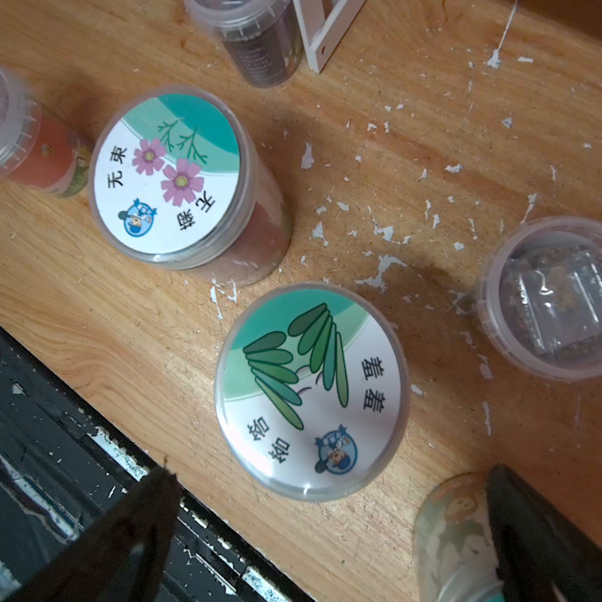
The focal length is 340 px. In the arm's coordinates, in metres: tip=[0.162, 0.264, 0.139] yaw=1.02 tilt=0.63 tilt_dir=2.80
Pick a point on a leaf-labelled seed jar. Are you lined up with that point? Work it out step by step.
Leaf-labelled seed jar: pixel (310, 391)
Going straight down, the gripper lands at: (346, 446)
Gap right in the picture ≈ -0.015 m
Gap up in the picture ≈ 0.020 m
Picture right, in the arm's axes = (cos(yaw), sin(yaw)) = (cos(1.02), sin(1.02)) = (0.523, 0.852)
Picture up, in the arm's axes = (-sin(yaw), cos(yaw)) = (-0.852, 0.523)
Move = gap right · picture right + gap up · picture up = -0.015 · (0.523, 0.852) + 0.020 · (-0.852, 0.523) = (-0.025, -0.002) m
Target = tip + move = (0.162, 0.264) + (-0.025, -0.002) = (0.137, 0.262) m
Length of the move = √((-0.025)² + (-0.002)²) = 0.025 m
Lined up (within 0.02 m)? 0.025 ≥ 0.02, so no
